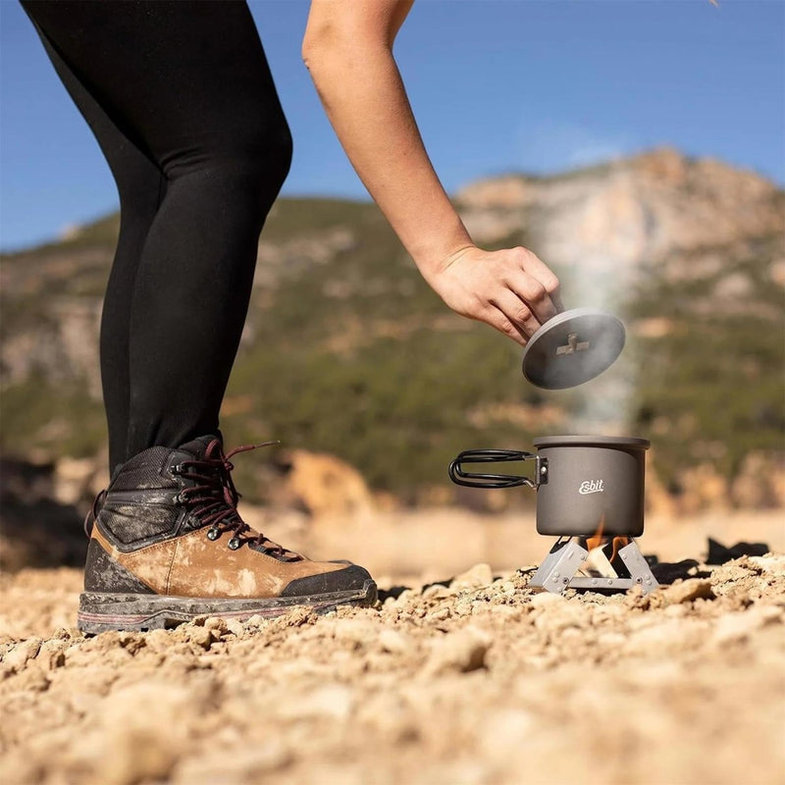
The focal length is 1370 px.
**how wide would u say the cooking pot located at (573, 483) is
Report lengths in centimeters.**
10.0 centimeters

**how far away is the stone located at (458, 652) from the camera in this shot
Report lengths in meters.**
1.021 meters

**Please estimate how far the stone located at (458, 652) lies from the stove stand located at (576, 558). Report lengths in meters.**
0.361 meters

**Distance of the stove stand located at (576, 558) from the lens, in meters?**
1.355 meters

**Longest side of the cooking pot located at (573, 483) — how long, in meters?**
0.192 meters

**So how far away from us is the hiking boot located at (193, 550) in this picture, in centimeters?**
136.5 centimeters

